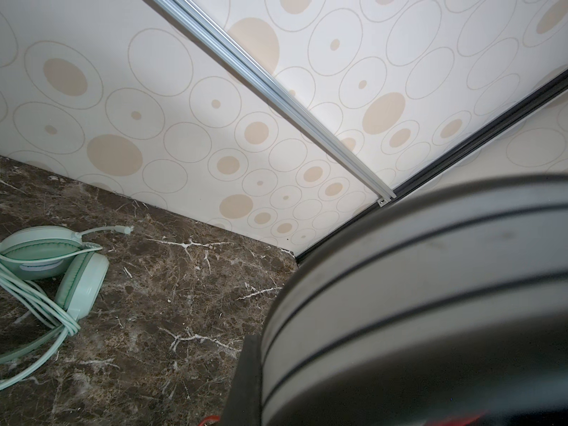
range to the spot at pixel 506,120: 71.5 centimetres.
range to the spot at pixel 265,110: 51.5 centimetres.
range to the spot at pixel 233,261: 72.6 centimetres.
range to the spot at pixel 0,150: 41.5 centimetres.
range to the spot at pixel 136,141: 48.8 centimetres.
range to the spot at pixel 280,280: 84.8 centimetres.
